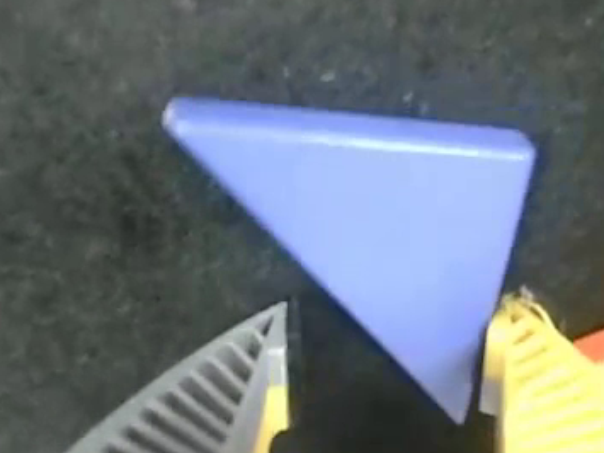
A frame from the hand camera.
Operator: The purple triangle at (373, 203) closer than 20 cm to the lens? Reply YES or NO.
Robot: YES
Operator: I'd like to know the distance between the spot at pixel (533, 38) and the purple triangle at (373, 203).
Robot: 3.0 cm
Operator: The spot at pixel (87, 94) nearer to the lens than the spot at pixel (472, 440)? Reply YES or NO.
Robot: YES
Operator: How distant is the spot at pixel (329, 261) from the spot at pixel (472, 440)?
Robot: 4.6 cm
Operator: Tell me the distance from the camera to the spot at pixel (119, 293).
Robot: 11.7 cm
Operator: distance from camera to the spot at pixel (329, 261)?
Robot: 10.5 cm
